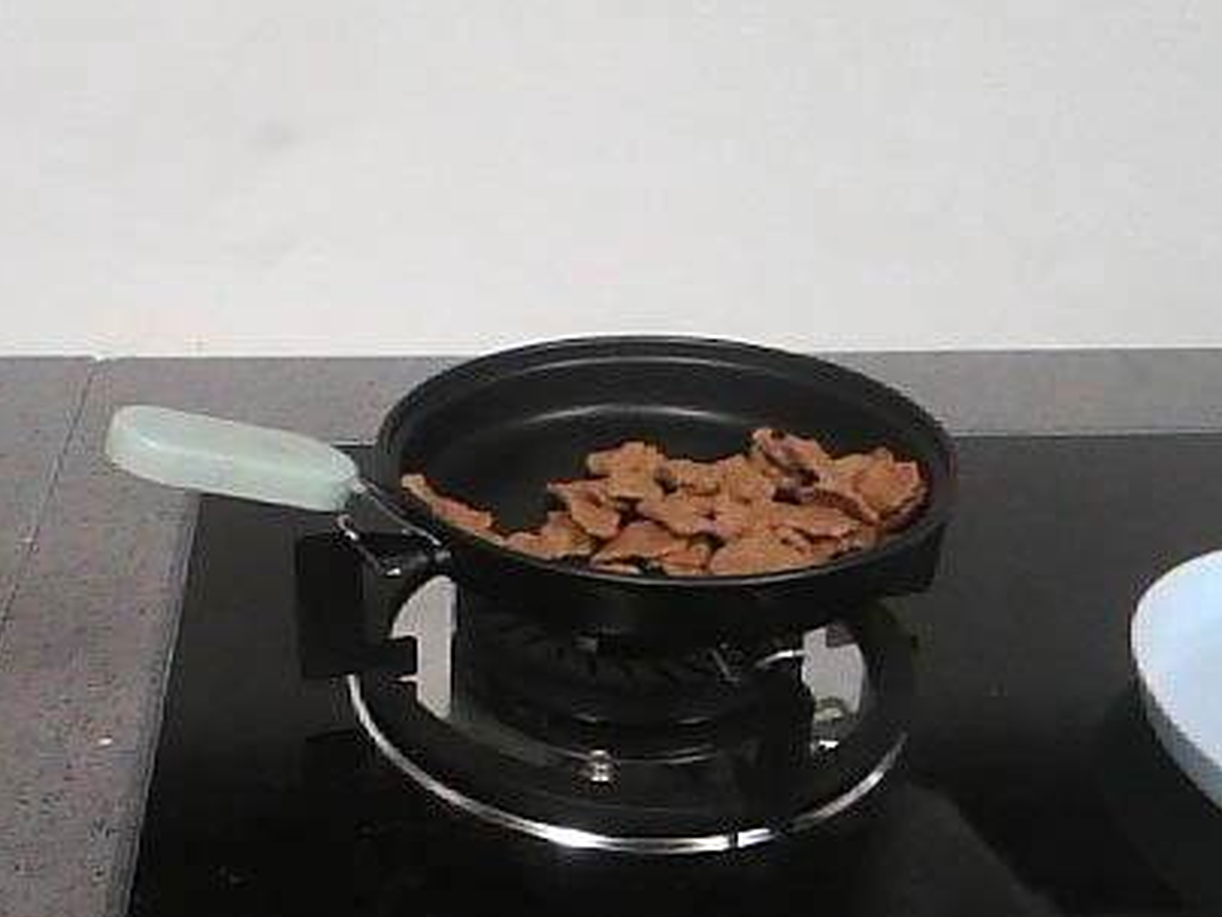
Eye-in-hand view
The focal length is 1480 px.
Operator: If the pale green handle @ (195, 452) were dragged vertically to the bottom of the photo, would the bottom-right quarter contain it?
Robot: no
Operator: Would a person facing the camera need to reach to their right to get the pale green handle @ (195, 452)?
Robot: yes
